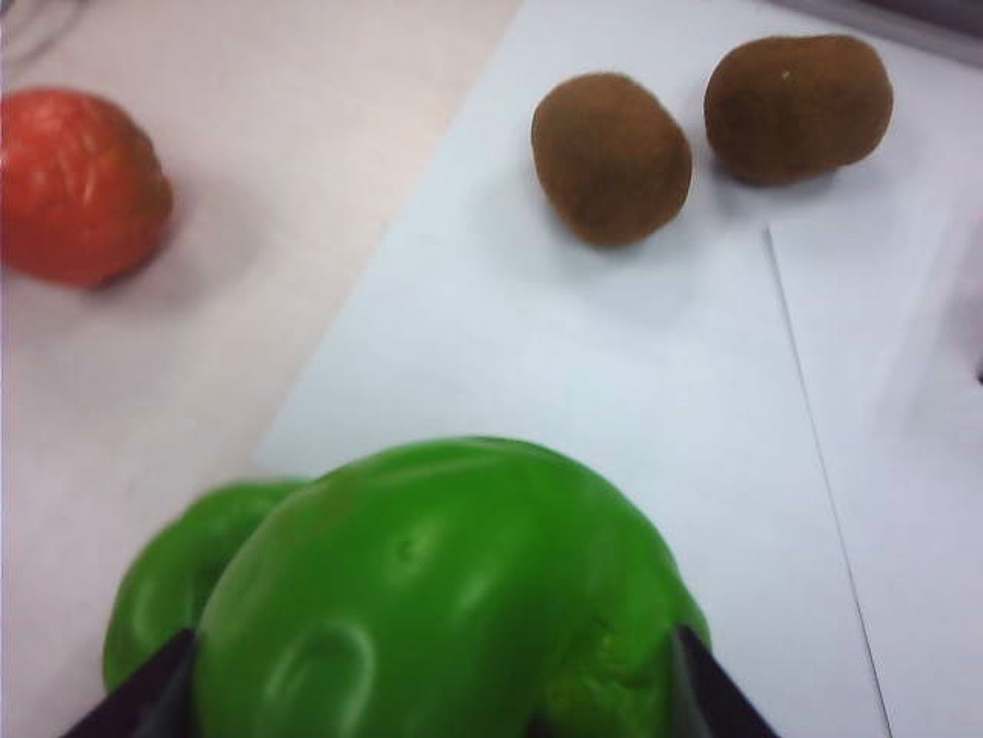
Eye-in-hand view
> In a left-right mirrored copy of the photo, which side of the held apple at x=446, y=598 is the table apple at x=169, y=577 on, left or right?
right
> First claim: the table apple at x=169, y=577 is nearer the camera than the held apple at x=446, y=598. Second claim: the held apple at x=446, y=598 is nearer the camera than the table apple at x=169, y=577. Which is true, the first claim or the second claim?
the second claim
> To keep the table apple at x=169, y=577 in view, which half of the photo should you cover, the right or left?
right
